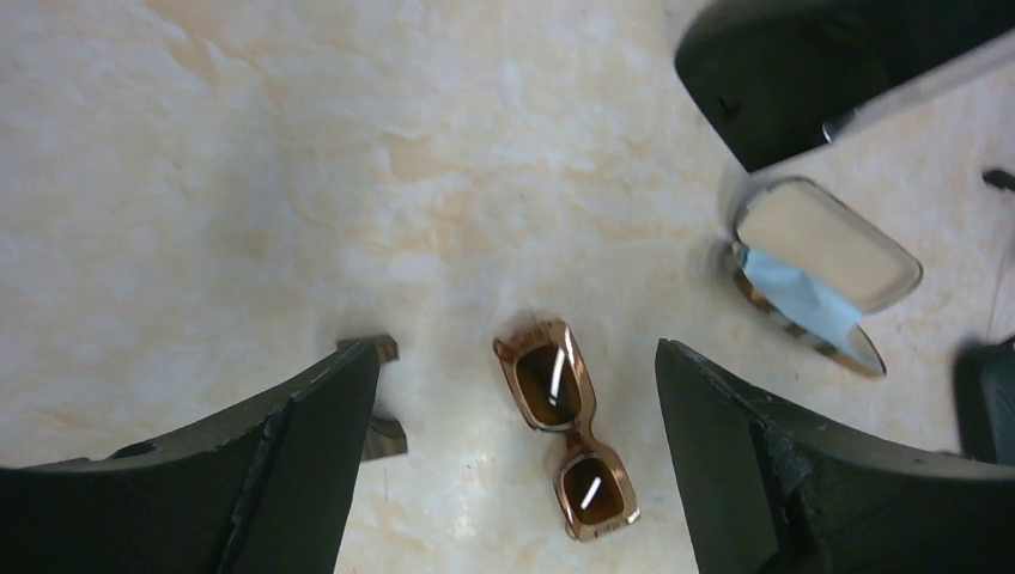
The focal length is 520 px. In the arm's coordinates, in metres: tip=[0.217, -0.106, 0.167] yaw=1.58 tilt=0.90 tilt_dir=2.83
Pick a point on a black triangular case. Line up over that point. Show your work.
Black triangular case: at (814, 60)
Going straight down, the gripper lands at: (415, 312)
Gap right in the image ≈ 0.204 m
Gap up in the image ≈ 0.141 m
Image right, in the arm's axes = (cos(yaw), sin(yaw)) = (cos(1.58), sin(1.58)) = (-0.009, 1.000)
Image up, in the arm's axes = (-sin(yaw), cos(yaw)) = (-1.000, -0.009)
Move = gap right × image right + gap up × image up = 0.204 × (-0.009, 1.000) + 0.141 × (-1.000, -0.009) = (-0.143, 0.203) m
New position = tip + move = (0.217, -0.106) + (-0.143, 0.203) = (0.074, 0.097) m
Distance to move = √((-0.143)² + 0.203²) = 0.248 m
Already lined up (within 0.02 m)? 0.248 ≥ 0.02, so no
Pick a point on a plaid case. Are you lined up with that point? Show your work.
Plaid case: at (838, 239)
Going straight down, the gripper lands at: (415, 312)
Gap right in the image ≈ 0.305 m
Gap up in the image ≈ 0.046 m
Image right, in the arm's axes = (cos(yaw), sin(yaw)) = (cos(1.58), sin(1.58)) = (-0.009, 1.000)
Image up, in the arm's axes = (-sin(yaw), cos(yaw)) = (-1.000, -0.009)
Move = gap right × image right + gap up × image up = 0.305 × (-0.009, 1.000) + 0.046 × (-1.000, -0.009) = (-0.049, 0.305) m
New position = tip + move = (0.217, -0.106) + (-0.049, 0.305) = (0.168, 0.199) m
Distance to move = √((-0.049)² + 0.305²) = 0.309 m
Lined up (within 0.02 m)? 0.309 ≥ 0.02, so no
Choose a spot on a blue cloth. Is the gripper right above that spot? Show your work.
Blue cloth: at (802, 305)
Going straight down, the gripper lands at: (415, 312)
Gap right in the image ≈ 0.247 m
Gap up in the image ≈ 0.001 m
Image right, in the arm's axes = (cos(yaw), sin(yaw)) = (cos(1.58), sin(1.58)) = (-0.009, 1.000)
Image up, in the arm's axes = (-sin(yaw), cos(yaw)) = (-1.000, -0.009)
Move = gap right × image right + gap up × image up = 0.247 × (-0.009, 1.000) + 0.001 × (-1.000, -0.009) = (-0.003, 0.247) m
New position = tip + move = (0.217, -0.106) + (-0.003, 0.247) = (0.214, 0.141) m
Distance to move = √((-0.003)² + 0.247²) = 0.247 m
Lined up (within 0.02 m)? 0.247 ≥ 0.02, so no
